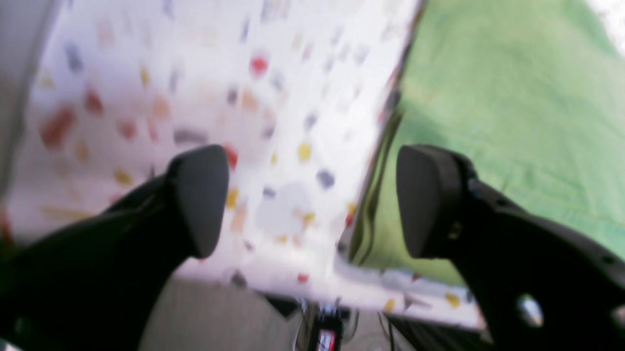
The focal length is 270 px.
Operator: Is point [117, 81] at less than 200 mm from the camera?
Robot: Yes.
Operator: What's the depth of point [439, 128] in this frame in mm? No need to be exact. Digits only.
Robot: 205
Operator: Is the gap between the camera and point [137, 116] smaller than 100 mm?
Robot: No.
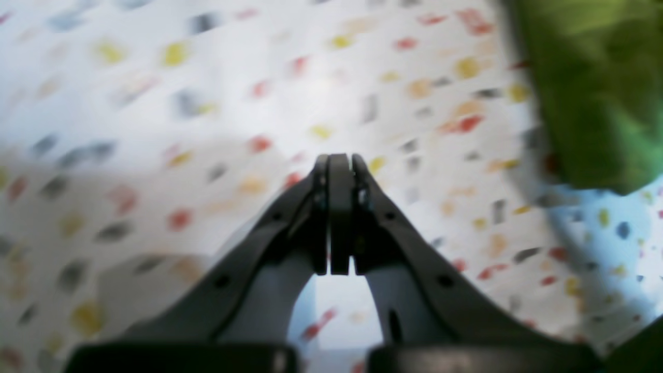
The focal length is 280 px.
Operator: Is point [645, 326] at less than 100 mm from the camera?
Robot: No.
Operator: What's the depth of point [98, 300] in this frame in mm? No need to be exact. Digits only.
Robot: 122
Operator: Is the gap between the camera and point [544, 196] smaller than 100 mm?
Robot: No.
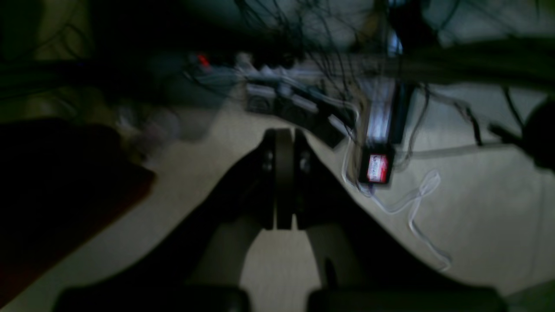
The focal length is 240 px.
Operator: Is point [439, 135] at less than 200 mm from the camera?
Robot: No.
Operator: What's the depth of point [459, 95] in this frame in mm? No need to be exact. Digits only.
Robot: 408
Operator: Is the gap between the camera and point [428, 170] smaller than 200 mm?
Robot: No.
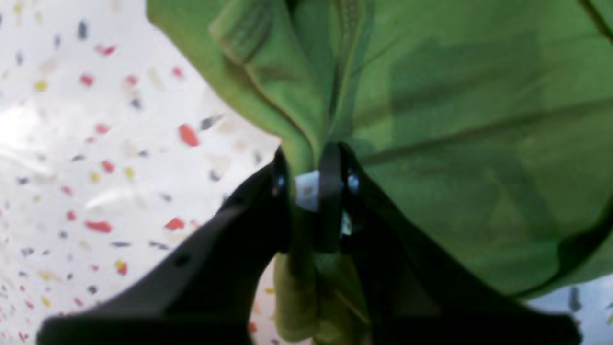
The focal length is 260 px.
Operator: Is point [587, 57] at less than 200 mm from the camera?
Robot: Yes.
Operator: What's the depth of point [481, 19] in this frame in mm? No need to be exact. Digits only.
Robot: 101
Operator: Is the gap between the camera and point [154, 241] smaller than 300 mm?
Robot: Yes.
